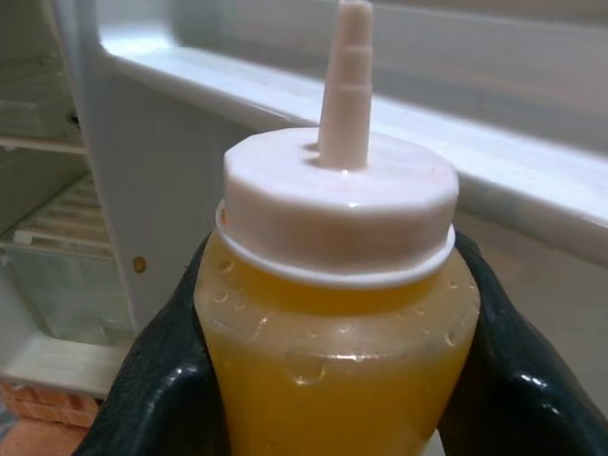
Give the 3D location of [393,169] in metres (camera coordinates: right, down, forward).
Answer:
(0.014, -0.009, 0.064)

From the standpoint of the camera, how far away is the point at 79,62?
0.21m

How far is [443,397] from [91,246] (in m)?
0.64

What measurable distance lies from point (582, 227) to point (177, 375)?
0.09 meters

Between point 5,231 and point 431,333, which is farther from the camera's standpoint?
point 5,231

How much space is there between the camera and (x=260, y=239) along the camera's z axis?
0.189 ft

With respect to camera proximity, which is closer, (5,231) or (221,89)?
(221,89)

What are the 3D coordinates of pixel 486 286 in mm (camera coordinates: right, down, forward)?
(31, 10, 67)

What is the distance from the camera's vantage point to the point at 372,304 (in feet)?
0.19

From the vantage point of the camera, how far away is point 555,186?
0.10 m

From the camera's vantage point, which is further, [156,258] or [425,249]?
[156,258]

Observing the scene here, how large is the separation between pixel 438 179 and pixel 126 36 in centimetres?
21.0

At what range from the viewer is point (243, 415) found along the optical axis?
5.9cm

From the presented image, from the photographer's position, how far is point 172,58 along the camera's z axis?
0.20 m

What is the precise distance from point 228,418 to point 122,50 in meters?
0.21

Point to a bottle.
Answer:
[335,329]

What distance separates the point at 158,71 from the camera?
7.38 inches

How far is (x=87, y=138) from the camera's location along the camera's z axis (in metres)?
0.23
